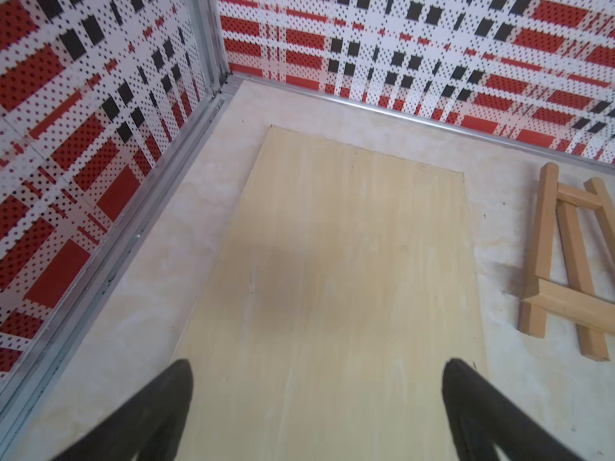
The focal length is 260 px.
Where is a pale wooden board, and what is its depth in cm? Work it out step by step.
Pixel: (336, 309)
Edges: (201, 294), (477, 294)
Size in pixels = 477 − 201 = 276 px
Physical size ≈ 31.1 cm
Depth = focal length × physical size ÷ size in pixels = 260 × 31.1 ÷ 276 = 29.3 cm
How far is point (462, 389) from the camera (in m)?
0.083
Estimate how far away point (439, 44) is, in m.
0.423
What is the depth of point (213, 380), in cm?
24.1
